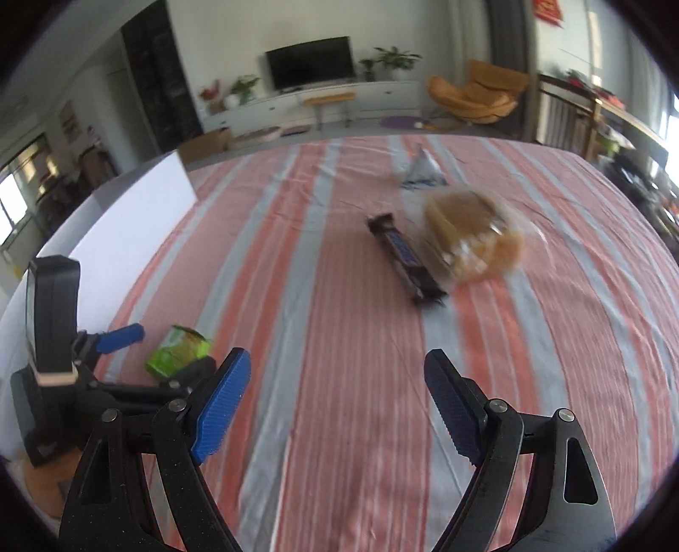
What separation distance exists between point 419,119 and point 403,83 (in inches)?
16.29

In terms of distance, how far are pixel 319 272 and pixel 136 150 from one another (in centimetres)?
463.8

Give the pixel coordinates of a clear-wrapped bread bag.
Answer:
(473, 236)

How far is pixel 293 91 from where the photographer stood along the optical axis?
2158 mm

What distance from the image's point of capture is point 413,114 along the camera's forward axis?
2.177 m

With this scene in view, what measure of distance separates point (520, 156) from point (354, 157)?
319 millimetres

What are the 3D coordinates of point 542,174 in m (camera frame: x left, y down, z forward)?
(-0.347, -0.180, 0.312)

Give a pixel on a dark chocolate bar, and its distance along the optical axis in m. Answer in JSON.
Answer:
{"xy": [405, 257], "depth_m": 0.205}

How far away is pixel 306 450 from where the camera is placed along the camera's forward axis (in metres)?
0.134

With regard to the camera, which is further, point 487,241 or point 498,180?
point 498,180

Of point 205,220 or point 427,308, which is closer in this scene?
point 427,308

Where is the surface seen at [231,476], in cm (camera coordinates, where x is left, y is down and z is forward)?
(6.7, 12.5, 12.4)

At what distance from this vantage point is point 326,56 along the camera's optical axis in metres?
1.912

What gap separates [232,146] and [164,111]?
1276 millimetres

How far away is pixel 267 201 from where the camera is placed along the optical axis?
0.336 meters

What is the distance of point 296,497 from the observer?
0.114 meters

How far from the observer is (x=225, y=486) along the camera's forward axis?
11.9 cm

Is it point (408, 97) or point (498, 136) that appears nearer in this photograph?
point (498, 136)

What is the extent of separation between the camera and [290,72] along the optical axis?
2057mm
